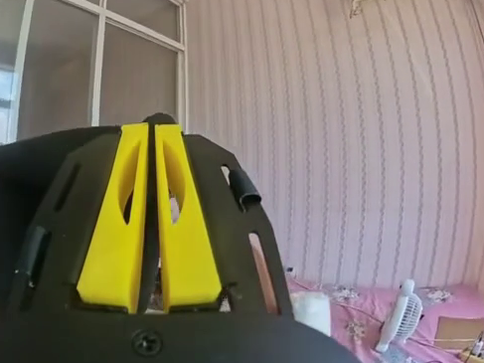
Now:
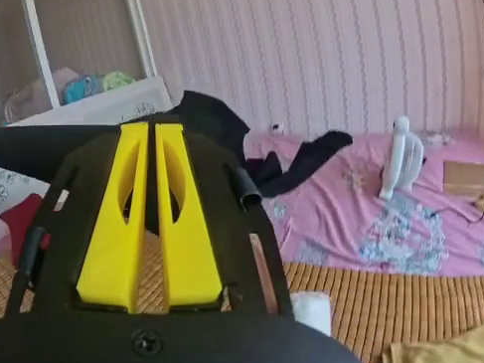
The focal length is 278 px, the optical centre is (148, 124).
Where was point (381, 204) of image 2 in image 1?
[376, 355]
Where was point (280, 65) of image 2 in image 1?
[306, 210]
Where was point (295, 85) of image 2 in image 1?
[316, 231]
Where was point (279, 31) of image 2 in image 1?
[311, 179]
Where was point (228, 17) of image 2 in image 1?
[267, 157]
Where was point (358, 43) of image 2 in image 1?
[381, 201]
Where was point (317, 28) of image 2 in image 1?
[346, 183]
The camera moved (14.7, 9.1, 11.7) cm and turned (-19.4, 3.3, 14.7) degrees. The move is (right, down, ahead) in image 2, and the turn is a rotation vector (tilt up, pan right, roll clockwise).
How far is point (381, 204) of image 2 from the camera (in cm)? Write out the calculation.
Match in image 1: (376, 355)
Lens distortion: too large to triangulate
Estimated depth ~ 72.2 cm
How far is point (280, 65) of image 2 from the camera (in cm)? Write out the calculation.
Match in image 1: (306, 210)
Lens distortion: too large to triangulate
Estimated depth ~ 148.9 cm
